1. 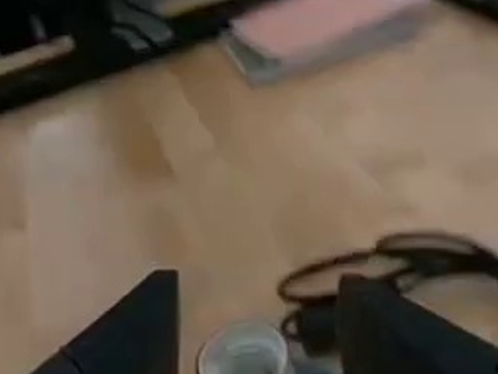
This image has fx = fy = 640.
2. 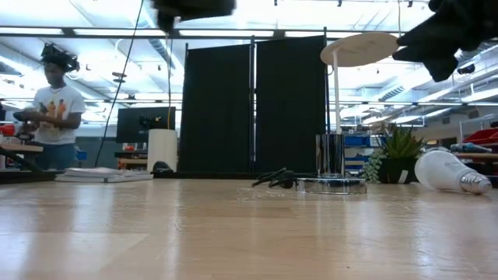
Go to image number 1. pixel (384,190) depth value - 18.3 in
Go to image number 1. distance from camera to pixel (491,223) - 16.5 in
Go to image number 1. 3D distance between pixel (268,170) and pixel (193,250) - 3.9 in
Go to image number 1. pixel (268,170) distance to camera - 20.2 in
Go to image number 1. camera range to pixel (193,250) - 17.8 in
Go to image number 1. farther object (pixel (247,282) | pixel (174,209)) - Pixel (174,209)
